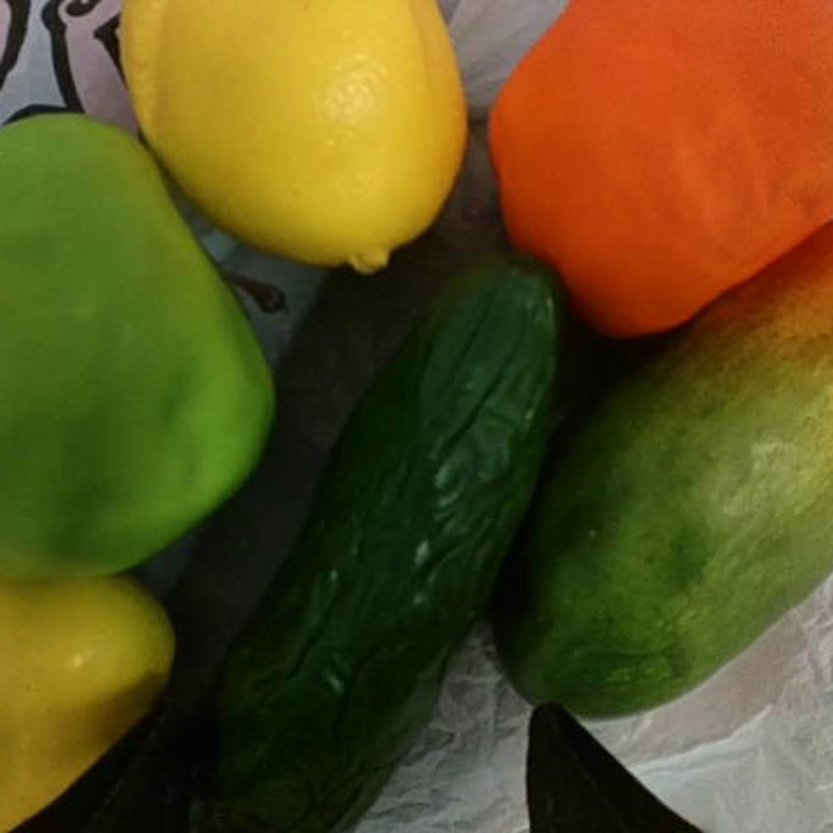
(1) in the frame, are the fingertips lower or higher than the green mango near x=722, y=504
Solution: lower
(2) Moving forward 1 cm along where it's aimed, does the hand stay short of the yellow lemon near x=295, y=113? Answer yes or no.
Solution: yes
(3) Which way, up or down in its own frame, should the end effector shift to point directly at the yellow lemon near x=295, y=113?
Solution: up
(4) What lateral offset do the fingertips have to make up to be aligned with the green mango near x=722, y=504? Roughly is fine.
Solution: right by 0.05 m
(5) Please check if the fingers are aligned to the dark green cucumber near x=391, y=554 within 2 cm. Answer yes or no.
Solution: no
